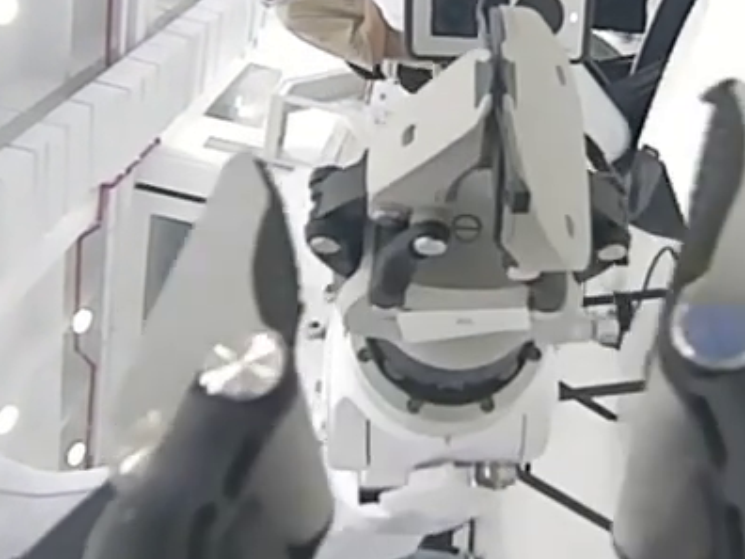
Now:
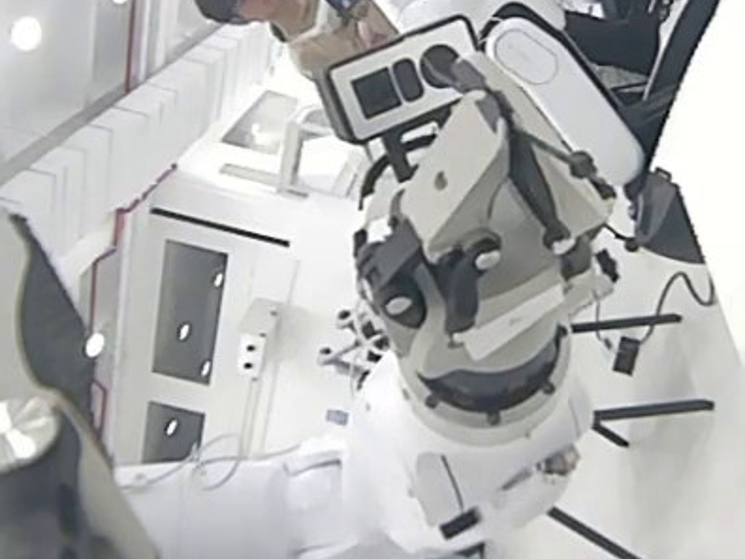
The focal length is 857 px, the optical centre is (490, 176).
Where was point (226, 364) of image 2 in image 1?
hidden
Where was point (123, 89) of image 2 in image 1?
[103, 63]
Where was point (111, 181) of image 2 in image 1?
[94, 156]
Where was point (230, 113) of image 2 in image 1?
[213, 87]
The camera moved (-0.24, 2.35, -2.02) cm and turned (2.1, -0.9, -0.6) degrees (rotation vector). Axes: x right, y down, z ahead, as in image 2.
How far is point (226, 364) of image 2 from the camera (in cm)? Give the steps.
Match in image 1: hidden, so can't triangulate
Depth ≈ 587.0 cm
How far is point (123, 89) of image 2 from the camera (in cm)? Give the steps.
Match in image 1: (103, 63)
Lens distortion: small
Without the rotation = (103, 63) rotated by (-2.1, 0.9, 0.6) degrees = (122, 92)
Parallax in y = 92 − 89 = 3 px, too small to triangulate
Depth ≈ 606.0 cm
